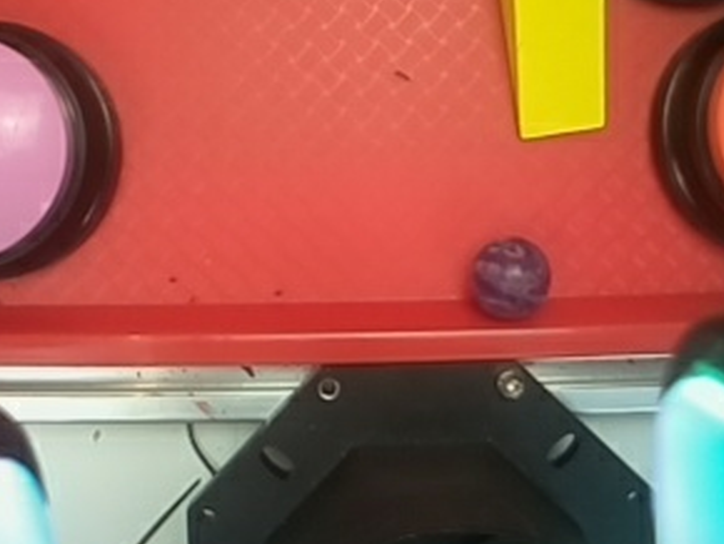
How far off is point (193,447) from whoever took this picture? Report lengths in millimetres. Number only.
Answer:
294
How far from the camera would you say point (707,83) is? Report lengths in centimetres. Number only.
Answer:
26.0
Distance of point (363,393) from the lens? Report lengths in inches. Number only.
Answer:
11.0
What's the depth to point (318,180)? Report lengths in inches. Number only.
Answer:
11.2
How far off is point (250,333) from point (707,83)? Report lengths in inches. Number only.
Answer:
6.7
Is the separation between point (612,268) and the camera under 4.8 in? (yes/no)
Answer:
No.
